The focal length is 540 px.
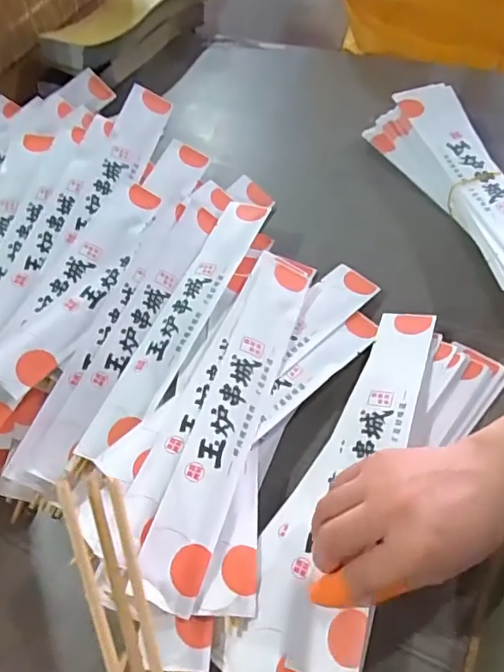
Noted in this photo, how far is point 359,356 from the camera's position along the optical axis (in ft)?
1.45

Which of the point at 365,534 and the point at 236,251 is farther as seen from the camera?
the point at 236,251

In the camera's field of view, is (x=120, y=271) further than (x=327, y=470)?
Yes

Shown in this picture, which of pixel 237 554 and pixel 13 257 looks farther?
pixel 13 257

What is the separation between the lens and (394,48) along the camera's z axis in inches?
32.31

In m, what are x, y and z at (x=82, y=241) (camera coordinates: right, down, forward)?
(-0.151, -0.085, 0.478)

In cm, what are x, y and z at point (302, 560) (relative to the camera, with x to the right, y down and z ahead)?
(3.3, 14.9, 35.4)

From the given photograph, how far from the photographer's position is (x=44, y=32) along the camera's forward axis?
0.68 m

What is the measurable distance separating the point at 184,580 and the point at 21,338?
226 millimetres

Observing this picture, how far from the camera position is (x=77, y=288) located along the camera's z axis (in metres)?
0.46

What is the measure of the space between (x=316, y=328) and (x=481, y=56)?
0.63 m

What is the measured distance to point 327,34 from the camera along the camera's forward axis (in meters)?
0.94

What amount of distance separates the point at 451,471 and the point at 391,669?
13.0cm

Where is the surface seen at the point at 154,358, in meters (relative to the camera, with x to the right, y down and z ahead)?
(-0.079, 0.019, 0.435)

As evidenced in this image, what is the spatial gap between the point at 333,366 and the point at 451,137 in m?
0.27

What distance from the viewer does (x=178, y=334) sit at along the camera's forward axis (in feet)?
1.46

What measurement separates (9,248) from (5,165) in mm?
95

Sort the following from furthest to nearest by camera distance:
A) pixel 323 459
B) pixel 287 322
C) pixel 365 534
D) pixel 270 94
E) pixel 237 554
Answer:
pixel 270 94 → pixel 287 322 → pixel 323 459 → pixel 237 554 → pixel 365 534

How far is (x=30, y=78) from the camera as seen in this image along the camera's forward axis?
69.5cm

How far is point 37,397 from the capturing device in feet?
1.40

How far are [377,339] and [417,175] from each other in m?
0.21

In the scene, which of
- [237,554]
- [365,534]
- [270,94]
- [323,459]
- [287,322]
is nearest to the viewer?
[365,534]

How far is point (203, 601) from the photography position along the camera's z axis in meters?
0.34
